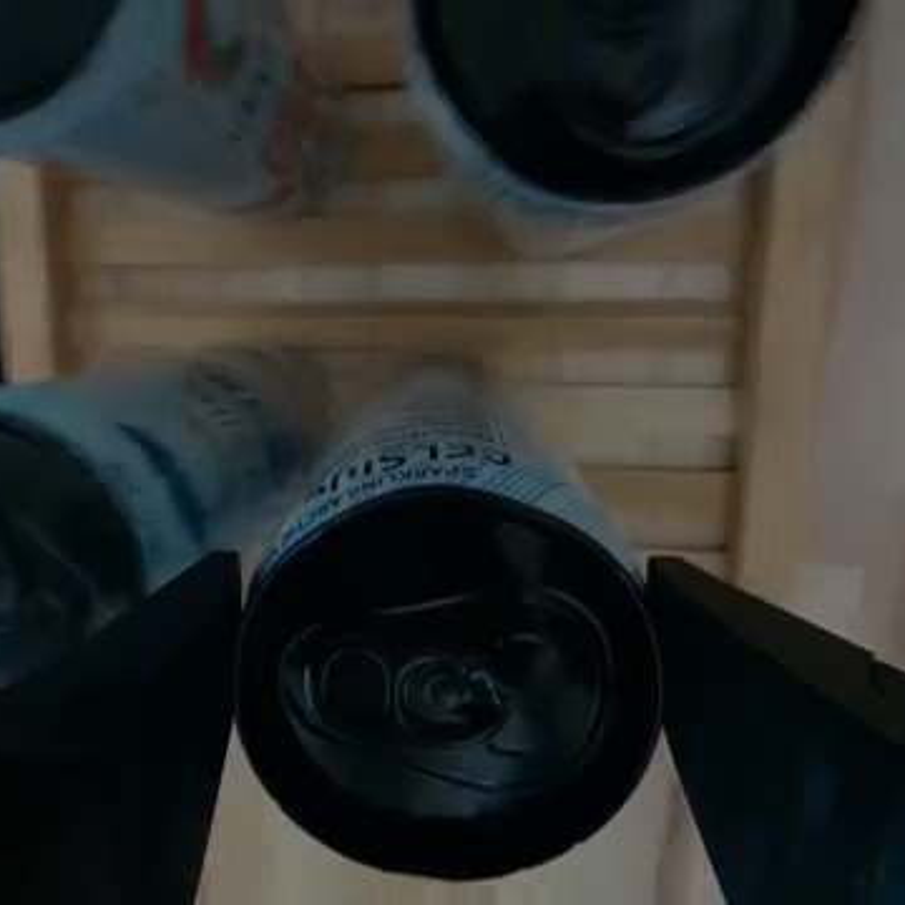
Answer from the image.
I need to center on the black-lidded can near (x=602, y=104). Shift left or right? right
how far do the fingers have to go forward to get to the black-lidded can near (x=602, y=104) 1.6 centimetres
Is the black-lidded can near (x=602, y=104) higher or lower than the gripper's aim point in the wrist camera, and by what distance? up: 6.3 centimetres
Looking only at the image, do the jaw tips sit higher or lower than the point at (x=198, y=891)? higher
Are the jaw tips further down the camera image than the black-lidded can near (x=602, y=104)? yes
